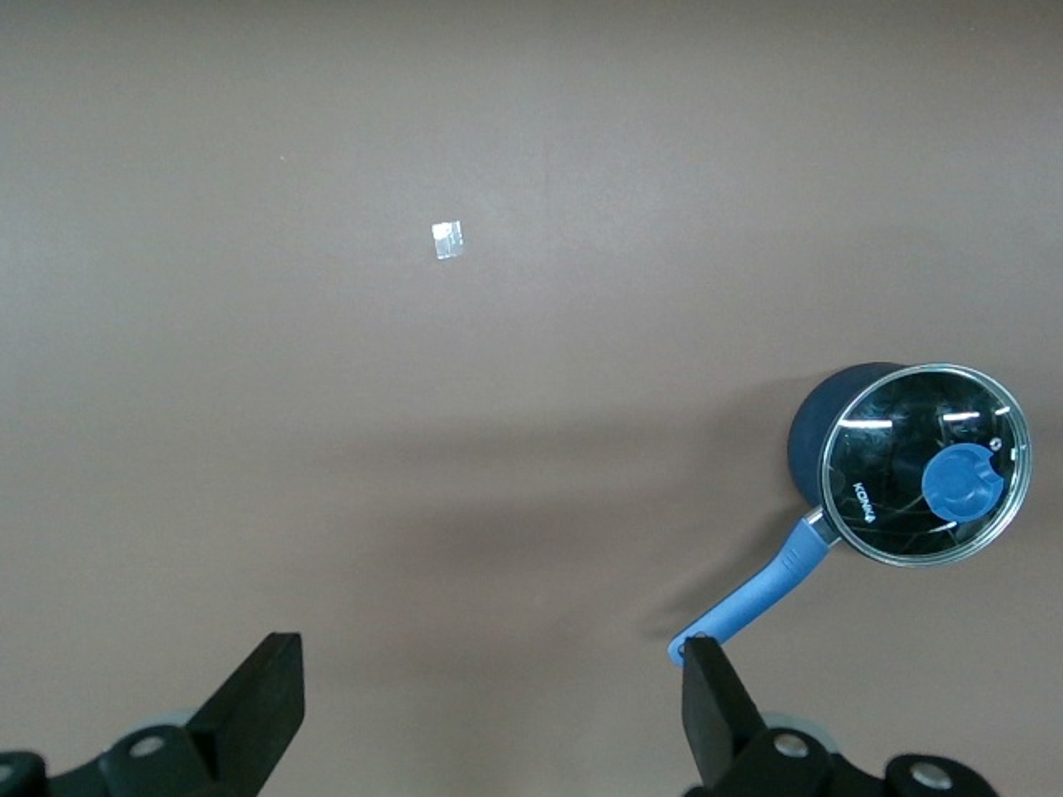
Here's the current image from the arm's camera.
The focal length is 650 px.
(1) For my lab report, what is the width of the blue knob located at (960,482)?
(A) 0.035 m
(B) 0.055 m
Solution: (B) 0.055 m
